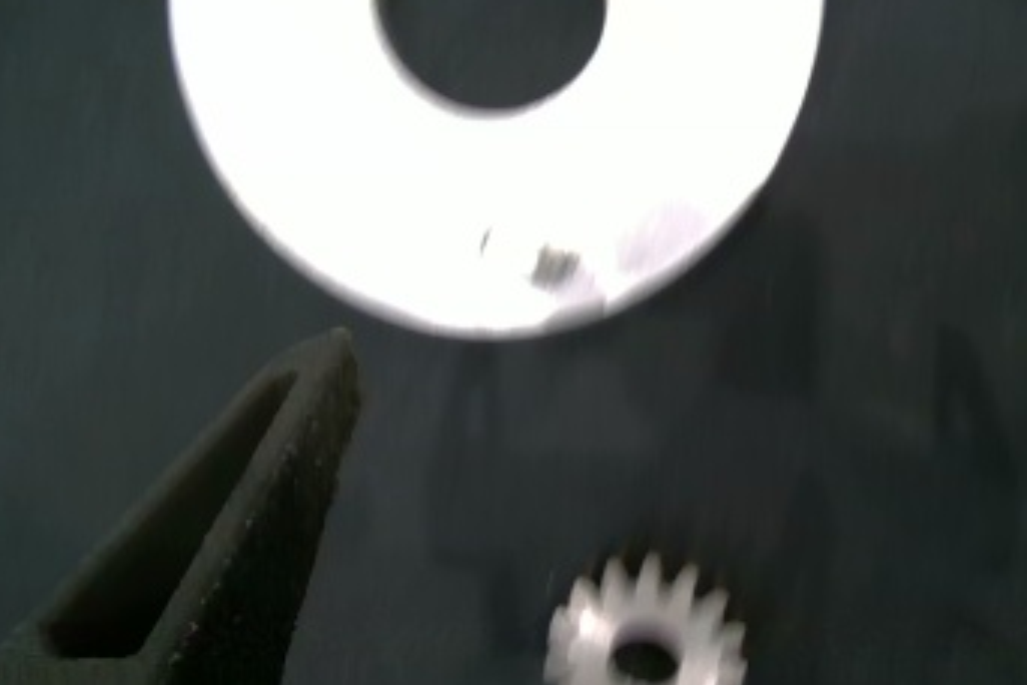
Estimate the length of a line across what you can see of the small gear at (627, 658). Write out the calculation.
Physical span ≈ 4.2 cm
Edge pixels: (552, 652), (743, 668)
Apparent span = √((743 − 552)² + (668 − 652)²) = 192 px
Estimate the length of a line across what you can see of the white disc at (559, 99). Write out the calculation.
Physical span ≈ 12.9 cm
Edge pixels: (187, 99), (803, 99)
Apparent span = 803 − 187 = 616 px
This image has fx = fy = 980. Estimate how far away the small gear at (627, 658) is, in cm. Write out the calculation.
Distance = focal length × physical span / apparent span = 980 × 4.2 / 192 = 21.4 cm
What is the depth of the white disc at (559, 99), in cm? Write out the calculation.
Distance = focal length × physical span / apparent span = 980 × 12.9 / 616 = 20.5 cm
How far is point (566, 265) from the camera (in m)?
0.206
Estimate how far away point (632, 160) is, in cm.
20.0
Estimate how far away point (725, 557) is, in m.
0.222
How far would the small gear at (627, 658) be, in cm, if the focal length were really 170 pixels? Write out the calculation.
Distance = focal length × physical span / apparent span = 170 × 4.2 / 192 = 3.7 cm
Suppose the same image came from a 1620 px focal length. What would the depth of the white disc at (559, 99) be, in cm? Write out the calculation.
Distance = focal length × physical span / apparent span = 1620 × 12.9 / 616 = 33.9 cm
